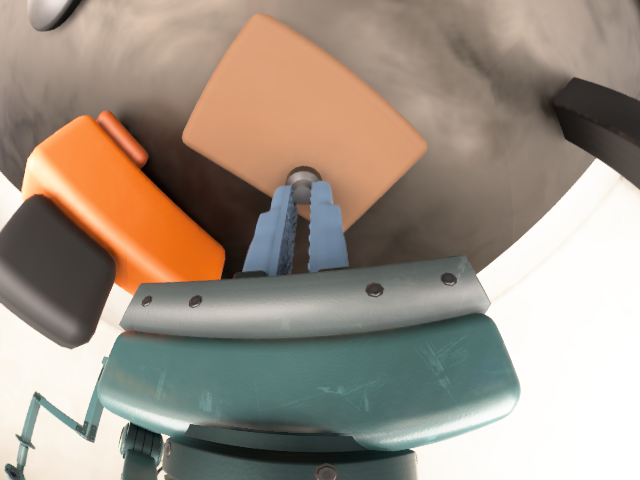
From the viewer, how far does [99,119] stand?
11.5cm

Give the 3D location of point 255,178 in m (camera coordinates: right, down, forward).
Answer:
(-0.042, -0.040, 0.155)

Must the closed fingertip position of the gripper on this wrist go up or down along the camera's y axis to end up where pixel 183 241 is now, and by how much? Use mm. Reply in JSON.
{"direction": "down", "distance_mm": 27}

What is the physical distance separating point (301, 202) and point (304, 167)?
2.2 cm

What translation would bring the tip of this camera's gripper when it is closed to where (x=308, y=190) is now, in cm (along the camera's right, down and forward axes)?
(0.3, -0.2, -1.0)

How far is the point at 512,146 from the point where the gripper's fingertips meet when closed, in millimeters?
181

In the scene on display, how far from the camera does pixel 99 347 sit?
1851 mm

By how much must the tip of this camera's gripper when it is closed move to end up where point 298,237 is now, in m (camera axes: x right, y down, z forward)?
(-0.009, 0.024, 0.064)

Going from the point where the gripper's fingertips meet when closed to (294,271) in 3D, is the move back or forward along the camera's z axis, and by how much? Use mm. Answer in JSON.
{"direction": "forward", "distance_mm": 90}

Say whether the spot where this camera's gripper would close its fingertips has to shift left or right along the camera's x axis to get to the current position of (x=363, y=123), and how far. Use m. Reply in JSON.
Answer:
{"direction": "right", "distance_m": 0.035}

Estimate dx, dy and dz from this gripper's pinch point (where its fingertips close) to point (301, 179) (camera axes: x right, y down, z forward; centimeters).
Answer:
(-0.1, -0.9, -0.8)

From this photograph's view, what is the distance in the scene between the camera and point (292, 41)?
4.01 inches

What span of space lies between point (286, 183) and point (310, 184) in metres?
0.015

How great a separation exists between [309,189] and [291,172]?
0.061 ft

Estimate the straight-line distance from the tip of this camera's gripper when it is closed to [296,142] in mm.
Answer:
34

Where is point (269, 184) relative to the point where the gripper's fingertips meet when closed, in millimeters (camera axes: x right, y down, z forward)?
(-24, -10, 8)

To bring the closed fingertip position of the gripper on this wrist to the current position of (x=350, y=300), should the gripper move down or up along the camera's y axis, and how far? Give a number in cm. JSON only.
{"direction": "down", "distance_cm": 4.1}

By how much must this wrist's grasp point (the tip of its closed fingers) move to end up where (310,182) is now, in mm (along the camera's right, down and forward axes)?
(4, -8, -7)

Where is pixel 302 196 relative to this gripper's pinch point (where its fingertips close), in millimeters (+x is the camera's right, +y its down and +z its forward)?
(-1, 1, -7)

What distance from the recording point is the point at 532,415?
3.070ft
